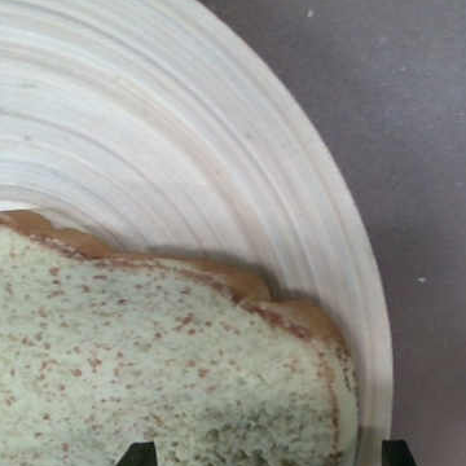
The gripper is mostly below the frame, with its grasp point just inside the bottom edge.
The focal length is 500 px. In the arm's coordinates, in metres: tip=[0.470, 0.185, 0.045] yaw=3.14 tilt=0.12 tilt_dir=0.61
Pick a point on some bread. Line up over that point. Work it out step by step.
Bread: pixel (144, 366)
Going straight down, the gripper lands at: (270, 455)
Offset right in the image ≈ -0.044 m
Offset up in the image ≈ 0.028 m
Image right, in the arm's axes = (cos(yaw), sin(yaw)) = (cos(3.14), sin(3.14)) = (-1.000, 0.002)
Image up, in the arm's axes = (-sin(yaw), cos(yaw)) = (-0.002, -1.000)
Move = offset right * image right + offset up * image up = -0.044 * (-1.000, 0.002) + 0.028 * (-0.002, -1.000) = (0.044, -0.028) m
Target = tip + move = (0.470, 0.185) + (0.044, -0.028) = (0.514, 0.157) m
Length of the move = sqrt(0.044^2 + (-0.028)^2) = 0.052 m
Lined up before the move (within 0.02 m)? 0.052 >= 0.02, so no
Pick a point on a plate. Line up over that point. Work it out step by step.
Plate: pixel (79, 119)
Going straight down, the gripper lands at: (270, 455)
Offset right in the image ≈ -0.066 m
Offset up in the image ≈ 0.111 m
Image right, in the arm's axes = (cos(yaw), sin(yaw)) = (cos(3.14), sin(3.14)) = (-1.000, 0.002)
Image up, in the arm's axes = (-sin(yaw), cos(yaw)) = (-0.002, -1.000)
Move = offset right * image right + offset up * image up = -0.066 * (-1.000, 0.002) + 0.111 * (-0.002, -1.000) = (0.066, -0.111) m
Target = tip + move = (0.470, 0.185) + (0.066, -0.111) = (0.536, 0.074) m
Length of the move = sqrt(0.066^2 + (-0.111)^2) = 0.129 m
Lined up before the move (within 0.02 m)? 0.129 >= 0.02, so no
